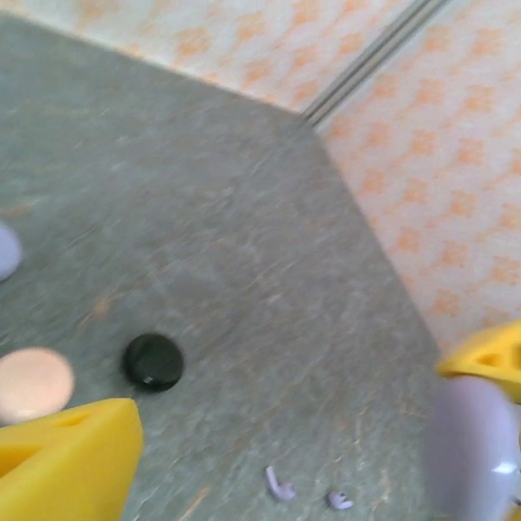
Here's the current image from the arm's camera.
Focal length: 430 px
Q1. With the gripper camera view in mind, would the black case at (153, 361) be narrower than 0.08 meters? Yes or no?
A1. yes

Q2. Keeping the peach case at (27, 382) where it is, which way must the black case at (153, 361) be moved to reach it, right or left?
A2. left

